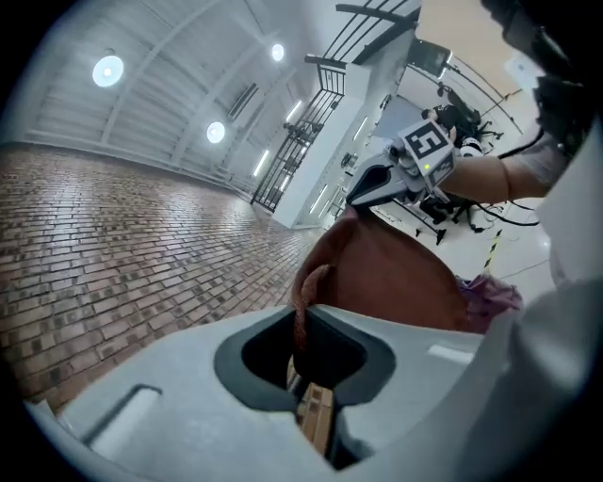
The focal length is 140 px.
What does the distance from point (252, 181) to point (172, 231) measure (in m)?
5.06

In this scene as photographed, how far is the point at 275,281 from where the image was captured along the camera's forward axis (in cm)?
120.0

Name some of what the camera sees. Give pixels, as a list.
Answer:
- cloth (396, 273)

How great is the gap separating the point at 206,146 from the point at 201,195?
7.761 ft

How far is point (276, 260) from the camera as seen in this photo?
1614mm

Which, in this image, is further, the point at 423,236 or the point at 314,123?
the point at 314,123

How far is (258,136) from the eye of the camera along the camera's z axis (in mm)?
4597

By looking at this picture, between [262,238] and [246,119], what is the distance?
4492 millimetres

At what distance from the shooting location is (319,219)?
542.1 cm

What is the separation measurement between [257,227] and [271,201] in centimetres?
199.1

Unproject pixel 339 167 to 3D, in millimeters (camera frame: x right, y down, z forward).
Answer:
(1331, -2524, 4609)

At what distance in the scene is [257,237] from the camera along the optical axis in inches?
76.09

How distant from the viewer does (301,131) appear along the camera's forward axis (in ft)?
12.12

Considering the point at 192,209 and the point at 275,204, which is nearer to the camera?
the point at 192,209

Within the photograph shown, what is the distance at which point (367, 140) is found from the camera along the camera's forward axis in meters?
2.54

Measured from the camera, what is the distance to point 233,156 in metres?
4.26

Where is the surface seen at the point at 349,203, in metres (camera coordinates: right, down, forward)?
(0.086, -0.063, 0.247)
